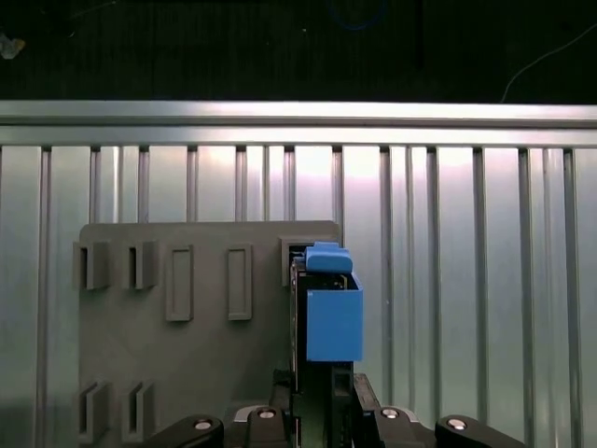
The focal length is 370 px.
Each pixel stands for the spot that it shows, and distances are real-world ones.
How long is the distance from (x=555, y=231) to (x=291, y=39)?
1017mm

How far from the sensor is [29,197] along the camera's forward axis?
0.29 m

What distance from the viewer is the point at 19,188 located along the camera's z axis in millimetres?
293

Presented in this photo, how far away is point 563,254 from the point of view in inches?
12.21

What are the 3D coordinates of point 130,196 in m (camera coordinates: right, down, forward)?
(-0.136, -0.026, 0.296)

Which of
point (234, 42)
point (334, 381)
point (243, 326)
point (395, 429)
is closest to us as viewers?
point (395, 429)

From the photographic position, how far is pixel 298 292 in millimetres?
136

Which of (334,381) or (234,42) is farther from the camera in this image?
(234,42)

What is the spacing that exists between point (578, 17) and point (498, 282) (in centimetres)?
132.9

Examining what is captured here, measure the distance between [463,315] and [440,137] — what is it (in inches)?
5.86

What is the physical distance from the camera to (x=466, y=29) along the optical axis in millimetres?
1139

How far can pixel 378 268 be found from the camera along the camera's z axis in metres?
0.30

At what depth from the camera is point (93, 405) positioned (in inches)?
10.42

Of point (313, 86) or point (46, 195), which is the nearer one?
point (46, 195)

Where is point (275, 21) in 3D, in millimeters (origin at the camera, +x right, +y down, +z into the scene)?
(-71, -631, 1113)

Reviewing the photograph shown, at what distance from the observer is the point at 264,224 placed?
29.1 centimetres

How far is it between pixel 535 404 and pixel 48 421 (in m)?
0.40

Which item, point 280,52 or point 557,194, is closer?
point 557,194

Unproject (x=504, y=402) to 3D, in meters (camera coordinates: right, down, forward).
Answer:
(0.171, 0.145, 0.305)

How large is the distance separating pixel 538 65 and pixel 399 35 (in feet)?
1.49

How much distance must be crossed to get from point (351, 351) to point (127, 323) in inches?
8.78

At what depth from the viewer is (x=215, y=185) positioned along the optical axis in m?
0.30

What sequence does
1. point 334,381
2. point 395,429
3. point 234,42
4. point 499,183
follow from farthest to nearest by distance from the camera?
point 234,42
point 499,183
point 334,381
point 395,429
